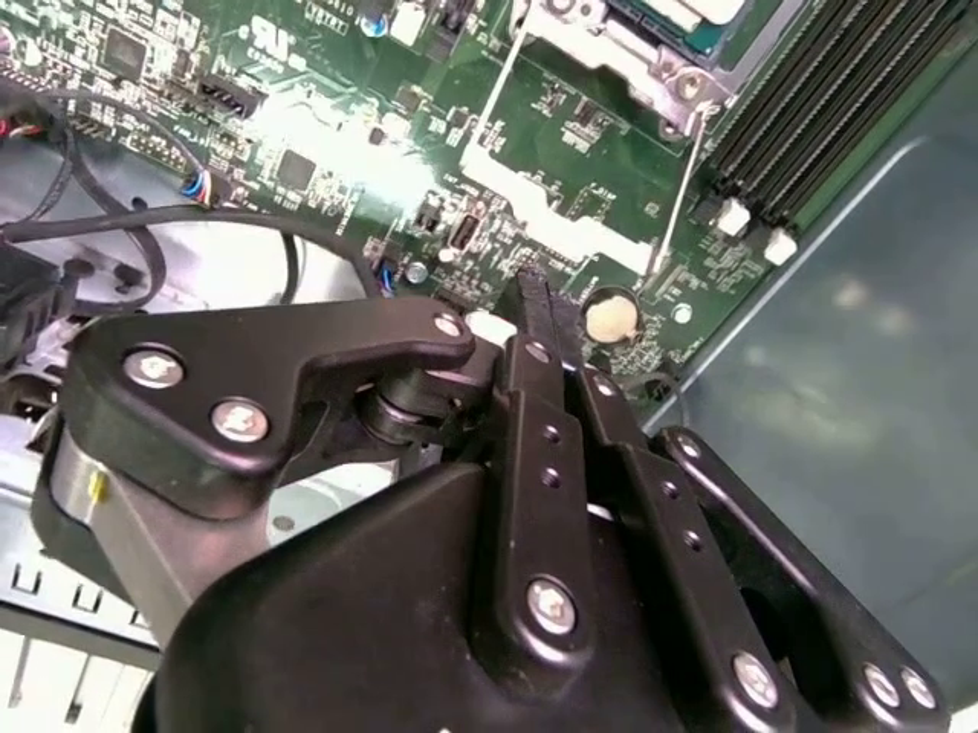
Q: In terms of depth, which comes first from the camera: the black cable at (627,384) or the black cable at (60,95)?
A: the black cable at (60,95)
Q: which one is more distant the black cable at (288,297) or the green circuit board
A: the black cable
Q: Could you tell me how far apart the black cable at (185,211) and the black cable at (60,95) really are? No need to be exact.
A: about 5 centimetres
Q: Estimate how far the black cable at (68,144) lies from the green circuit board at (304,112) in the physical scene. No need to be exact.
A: about 8 centimetres
